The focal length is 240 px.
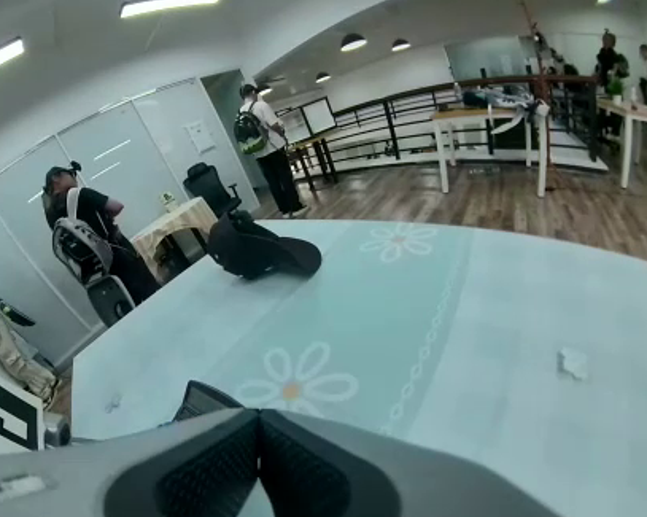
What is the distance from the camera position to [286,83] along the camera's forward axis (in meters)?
4.33

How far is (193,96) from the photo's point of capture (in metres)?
2.97

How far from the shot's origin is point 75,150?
1829mm

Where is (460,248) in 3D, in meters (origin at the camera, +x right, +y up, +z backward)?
(0.244, 0.020, -0.425)

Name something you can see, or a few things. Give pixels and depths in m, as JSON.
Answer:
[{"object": "calculator", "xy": [201, 398], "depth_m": 0.237}]

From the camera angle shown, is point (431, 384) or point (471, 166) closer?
point (431, 384)

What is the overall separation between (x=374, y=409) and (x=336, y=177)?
391.8cm

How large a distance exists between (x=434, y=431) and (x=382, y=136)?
14.003ft

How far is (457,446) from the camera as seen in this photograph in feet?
0.59

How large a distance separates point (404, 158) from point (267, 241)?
372.2 centimetres

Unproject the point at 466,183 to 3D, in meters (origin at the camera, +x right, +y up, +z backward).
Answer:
(1.528, 0.797, -2.483)

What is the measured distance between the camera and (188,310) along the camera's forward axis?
1.576 feet

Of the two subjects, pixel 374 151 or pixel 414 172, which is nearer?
pixel 414 172

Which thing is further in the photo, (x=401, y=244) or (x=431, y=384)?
(x=401, y=244)

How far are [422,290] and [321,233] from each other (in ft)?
1.04

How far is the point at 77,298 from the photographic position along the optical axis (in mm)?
1935

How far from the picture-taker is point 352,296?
395mm

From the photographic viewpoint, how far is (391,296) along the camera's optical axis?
1.218ft
